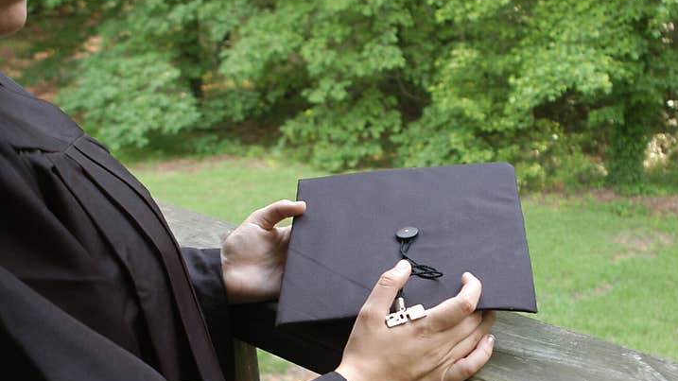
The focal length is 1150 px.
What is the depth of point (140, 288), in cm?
101.0
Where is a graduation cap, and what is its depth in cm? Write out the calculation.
Position in the image: (407, 231)
Endpoints: (287, 257), (522, 225)
Apparent span = √((522 − 287)² + (257 − 225)²) = 237 px
True span ≈ 23.1 cm
Distance = focal length × true span ÷ apparent span = 1150 × 23.1 ÷ 237 = 112.1 cm
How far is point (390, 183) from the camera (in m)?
1.181
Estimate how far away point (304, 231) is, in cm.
114.6
